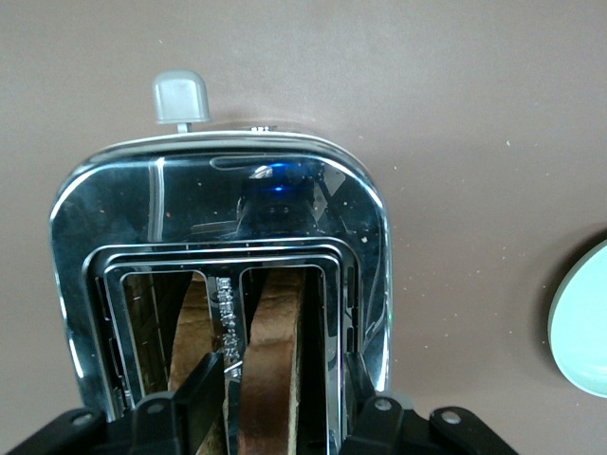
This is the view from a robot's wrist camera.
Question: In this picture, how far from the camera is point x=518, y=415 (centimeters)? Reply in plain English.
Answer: The distance from the camera to point x=518, y=415 is 42.1 cm.

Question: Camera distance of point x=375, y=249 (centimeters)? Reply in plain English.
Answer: From the viewpoint of this photo, point x=375, y=249 is 15.9 cm away.

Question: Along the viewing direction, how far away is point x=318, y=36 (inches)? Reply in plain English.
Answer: The distance between the lens and point x=318, y=36 is 11.8 in.

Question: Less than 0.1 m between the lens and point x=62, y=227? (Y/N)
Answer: N.

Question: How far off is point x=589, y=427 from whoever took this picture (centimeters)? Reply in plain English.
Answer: The range from the camera to point x=589, y=427 is 43.1 cm.

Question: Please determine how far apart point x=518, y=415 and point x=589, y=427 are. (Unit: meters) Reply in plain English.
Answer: The real-world distance between point x=518, y=415 and point x=589, y=427 is approximately 0.090 m.

